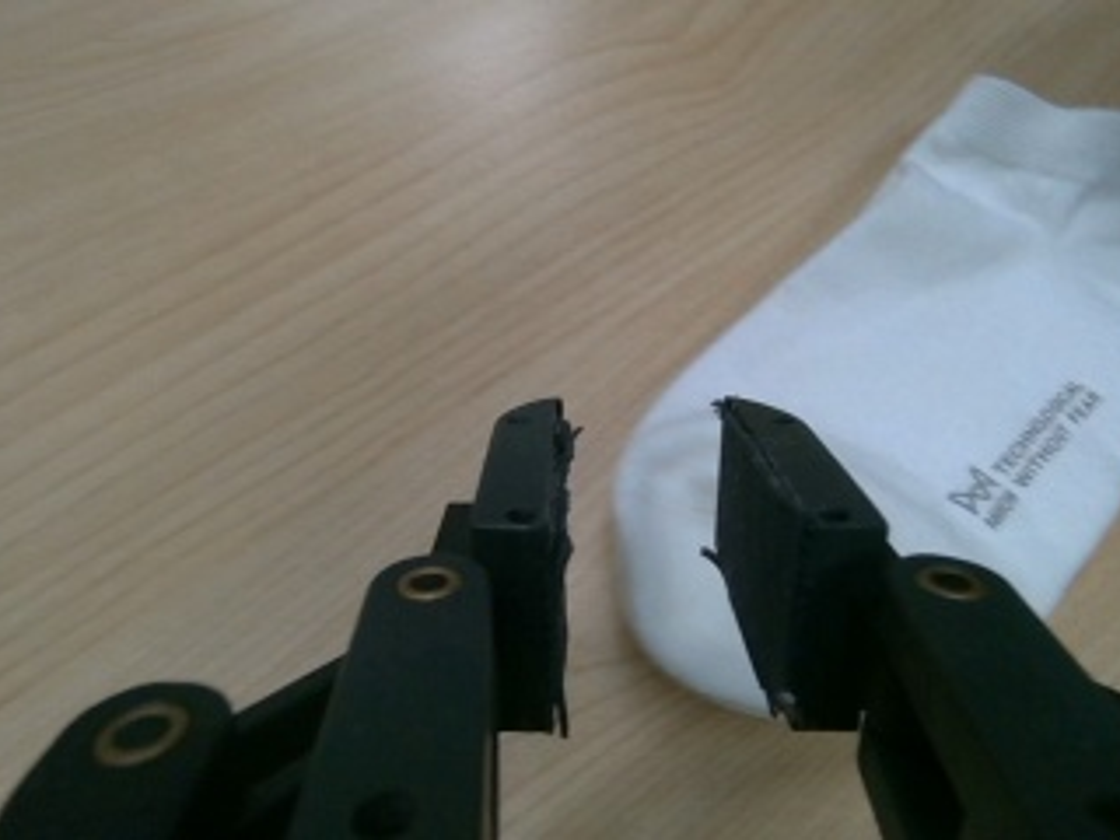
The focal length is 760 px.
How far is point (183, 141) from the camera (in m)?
0.211
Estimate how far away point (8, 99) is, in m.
0.219
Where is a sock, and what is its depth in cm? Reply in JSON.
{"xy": [992, 341], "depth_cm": 17.4}
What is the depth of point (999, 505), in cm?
15.4
